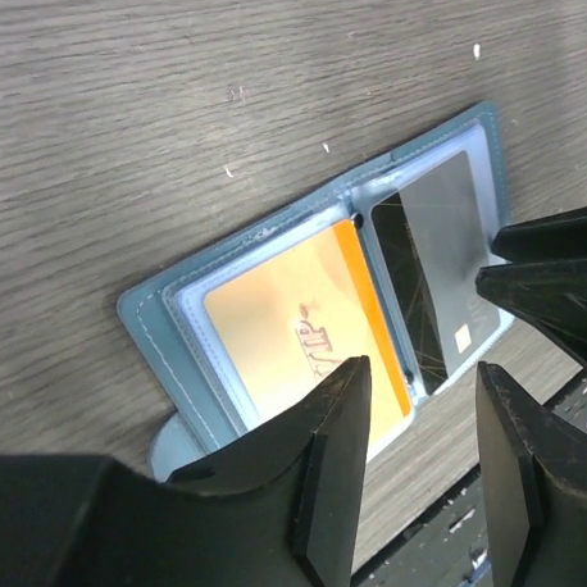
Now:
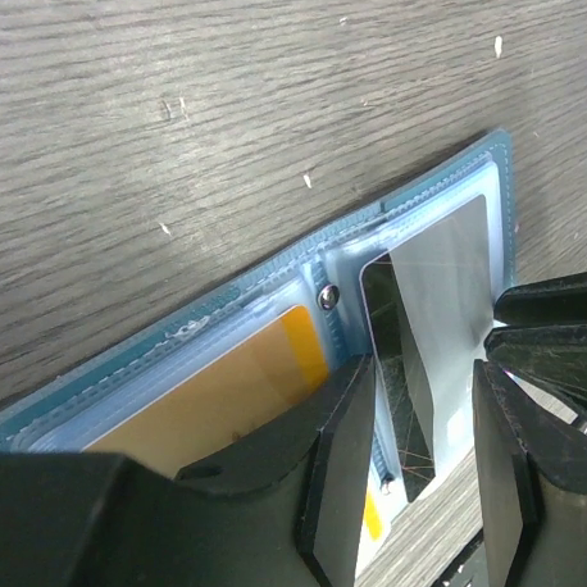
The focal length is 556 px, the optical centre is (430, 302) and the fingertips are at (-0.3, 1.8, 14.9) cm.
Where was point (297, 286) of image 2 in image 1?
[340, 208]
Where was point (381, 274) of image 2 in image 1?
[384, 215]
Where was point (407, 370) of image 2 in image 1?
[416, 285]
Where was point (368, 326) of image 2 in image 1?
[375, 255]
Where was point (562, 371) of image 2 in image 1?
[534, 302]
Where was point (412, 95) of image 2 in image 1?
[405, 88]
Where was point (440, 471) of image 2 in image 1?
[451, 373]
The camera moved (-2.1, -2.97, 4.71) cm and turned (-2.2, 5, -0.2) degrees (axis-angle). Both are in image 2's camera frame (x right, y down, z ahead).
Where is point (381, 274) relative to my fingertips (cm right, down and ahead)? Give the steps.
Match in image 1: (384, 215)
Lens distortion: small
Corrected for the turn = (384, 215) rotated by (2.2, -5, 0.2) degrees = (335, 192)
Disparity in y = 192 - 274 = -82 px
Pixels from centre = 192 - 302 = -110 px
Depth = (focal length * move down - pixels from centre * move ahead) / disparity = (556 * (-2.97) - (-110) * 4.71) / (-82) = (-1651.32 - (-518.1)) / (-82) = -1133.22 / (-82) = 13.8 cm
Right of the camera = (x - centre x) * depth / focal length = (381 - 430) * 13.8 / 556 = -1.2 cm
Down from the camera = (y - centre y) * depth / focal length = (274 - 302) * 13.8 / 556 = -0.7 cm
Offset = (right, down, depth) - fingertips = (-1.2, -0.7, 13.8) - (-0.3, 1.8, 14.9) = (-0.9, -2.5, -1.1) cm
Would closing now pinch that exact spot? no
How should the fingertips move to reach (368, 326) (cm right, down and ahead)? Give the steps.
Match in image 1: (375, 255)
Lens distortion: small
Corrected for the turn = (375, 255) rotated by (2.2, -5, 0.2) degrees = (325, 232)
Disparity in y = 232 - 326 = -94 px
Pixels from centre = 232 - 302 = -70 px
Depth = (focal length * move down - pixels from centre * move ahead) / disparity = (556 * (-2.97) - (-70) * 4.71) / (-94) = (-1651.32 - (-329.7)) / (-94) = -1321.62 / (-94) = 14.1 cm
Right of the camera = (x - centre x) * depth / focal length = (368 - 430) * 14.1 / 556 = -1.6 cm
Down from the camera = (y - centre y) * depth / focal length = (326 - 302) * 14.1 / 556 = 0.6 cm
Offset = (right, down, depth) - fingertips = (-1.6, 0.6, 14.1) - (-0.3, 1.8, 14.9) = (-1.3, -1.2, -0.8) cm
Would closing now pinch that exact spot? maybe
